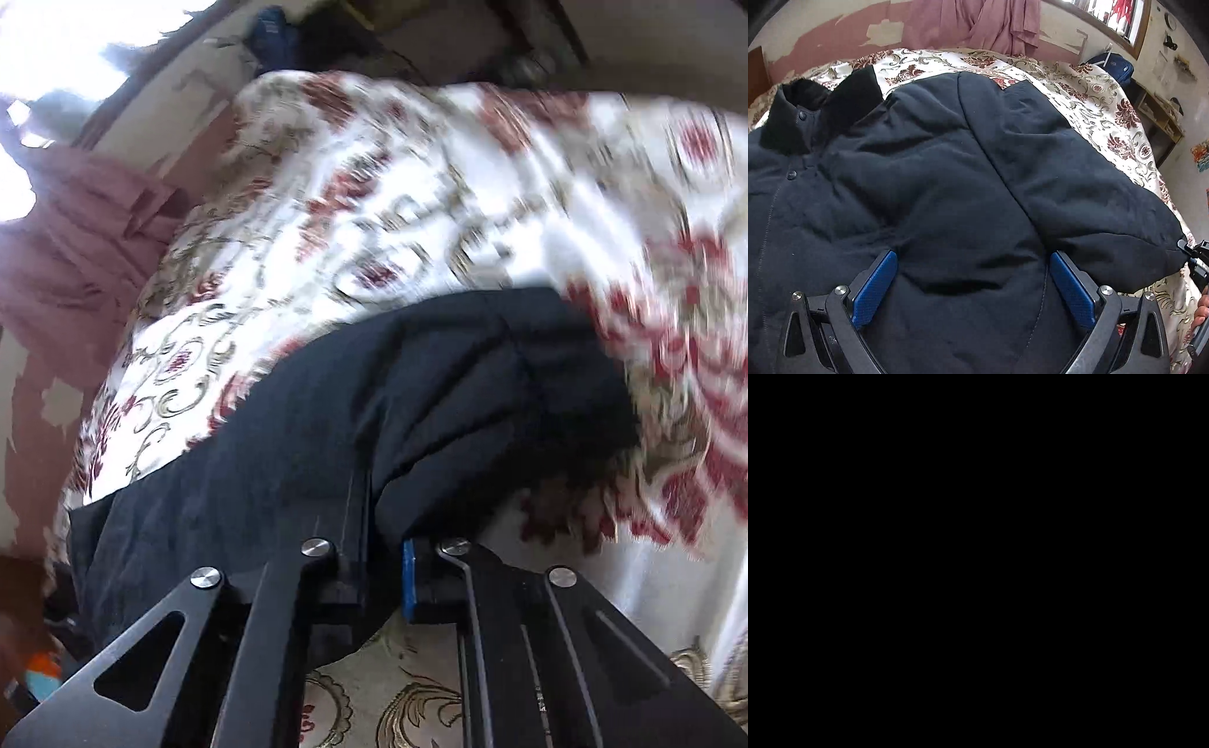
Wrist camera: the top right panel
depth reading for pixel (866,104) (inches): 7.4
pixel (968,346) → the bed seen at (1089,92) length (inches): 37.4
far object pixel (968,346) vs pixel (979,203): pixel (979,203)
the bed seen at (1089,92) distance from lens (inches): 25.8
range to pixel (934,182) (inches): 5.0
